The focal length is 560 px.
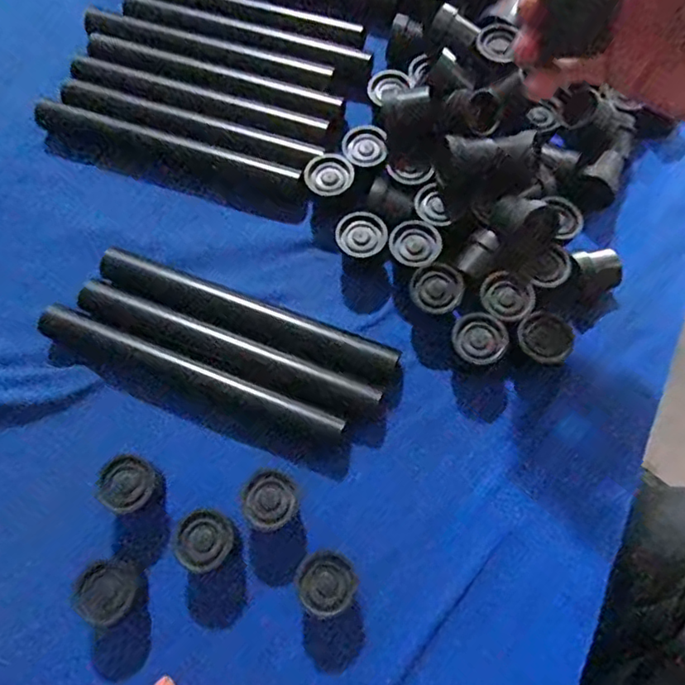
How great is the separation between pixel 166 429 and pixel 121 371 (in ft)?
0.168

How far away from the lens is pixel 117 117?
441 millimetres

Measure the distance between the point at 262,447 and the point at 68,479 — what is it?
131 millimetres

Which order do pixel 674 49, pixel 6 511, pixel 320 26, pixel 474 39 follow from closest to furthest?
1. pixel 674 49
2. pixel 6 511
3. pixel 474 39
4. pixel 320 26

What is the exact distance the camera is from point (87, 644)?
33.1cm

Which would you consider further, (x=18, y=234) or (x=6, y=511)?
(x=18, y=234)

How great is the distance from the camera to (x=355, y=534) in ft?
1.193

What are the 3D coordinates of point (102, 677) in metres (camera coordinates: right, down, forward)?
(-0.137, 0.192, 0.322)

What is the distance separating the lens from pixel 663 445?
1101 mm

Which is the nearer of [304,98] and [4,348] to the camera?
[4,348]

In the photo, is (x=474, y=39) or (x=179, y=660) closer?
(x=179, y=660)

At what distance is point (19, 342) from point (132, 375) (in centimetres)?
8.8

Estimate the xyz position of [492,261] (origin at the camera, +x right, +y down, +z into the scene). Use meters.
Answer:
(0.103, -0.056, 0.387)

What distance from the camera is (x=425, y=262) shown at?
0.383 meters

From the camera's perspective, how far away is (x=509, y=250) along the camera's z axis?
384 millimetres

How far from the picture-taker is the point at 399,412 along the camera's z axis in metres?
0.384

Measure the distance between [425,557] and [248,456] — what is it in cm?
13.2

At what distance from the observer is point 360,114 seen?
453 millimetres

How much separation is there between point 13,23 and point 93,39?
0.331ft

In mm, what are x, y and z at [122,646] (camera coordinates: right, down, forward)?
(-129, 178, 330)

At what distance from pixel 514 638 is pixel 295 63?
1.466ft

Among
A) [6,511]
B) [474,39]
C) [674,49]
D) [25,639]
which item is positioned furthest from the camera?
[474,39]

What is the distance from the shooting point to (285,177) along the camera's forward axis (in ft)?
1.397
